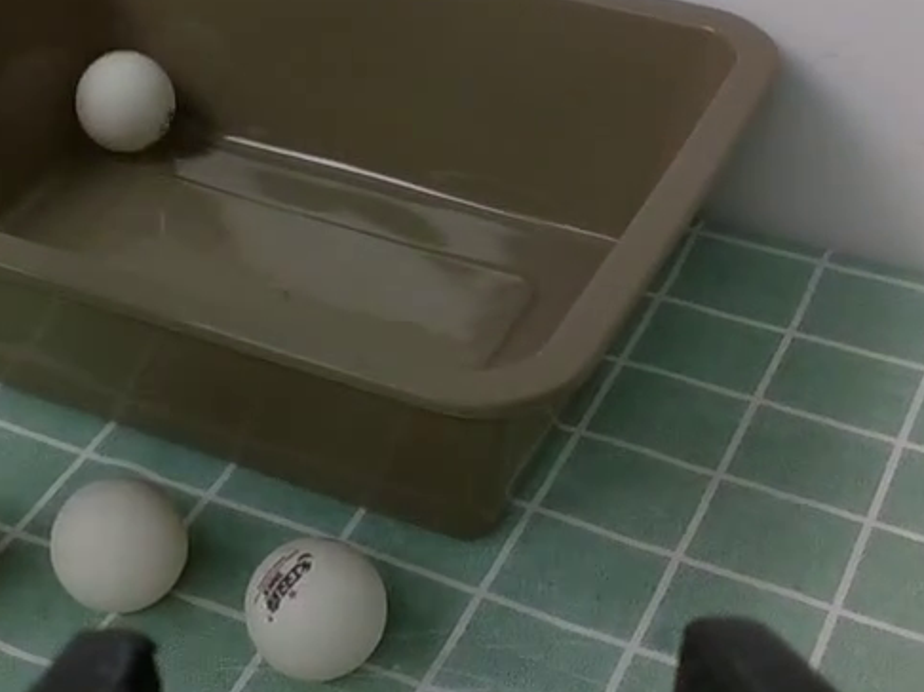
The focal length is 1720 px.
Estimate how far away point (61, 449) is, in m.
0.586
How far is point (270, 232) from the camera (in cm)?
67.2
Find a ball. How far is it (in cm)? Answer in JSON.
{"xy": [115, 529], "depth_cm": 50.3}
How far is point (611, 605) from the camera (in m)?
0.519
